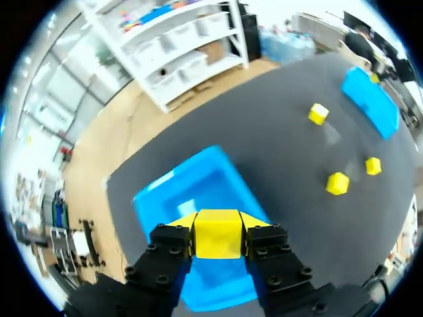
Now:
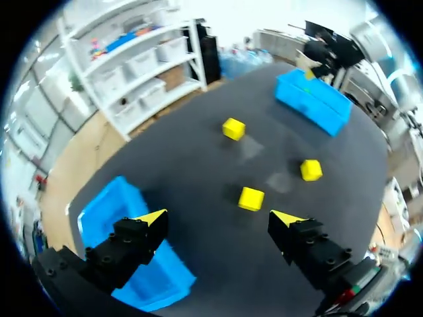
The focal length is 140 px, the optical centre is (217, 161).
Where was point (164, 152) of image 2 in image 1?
[251, 125]
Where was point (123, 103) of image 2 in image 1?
[162, 73]
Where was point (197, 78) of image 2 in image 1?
[239, 54]
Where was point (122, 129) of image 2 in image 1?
[160, 100]
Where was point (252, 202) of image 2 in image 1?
[342, 186]
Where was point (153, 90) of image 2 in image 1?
[194, 63]
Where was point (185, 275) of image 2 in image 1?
hidden
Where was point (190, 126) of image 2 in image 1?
[273, 102]
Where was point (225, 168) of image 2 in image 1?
[314, 151]
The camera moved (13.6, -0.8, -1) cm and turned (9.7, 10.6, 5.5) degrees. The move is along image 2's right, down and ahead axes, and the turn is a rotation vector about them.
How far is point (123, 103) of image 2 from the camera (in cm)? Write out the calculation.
Match in image 1: (162, 73)
Lens distortion: too large to triangulate
Depth by eye ≈ 101.2 cm
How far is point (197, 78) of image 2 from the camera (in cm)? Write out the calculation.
Match in image 1: (239, 54)
Lens distortion: too large to triangulate
Depth by eye ≈ 159.3 cm
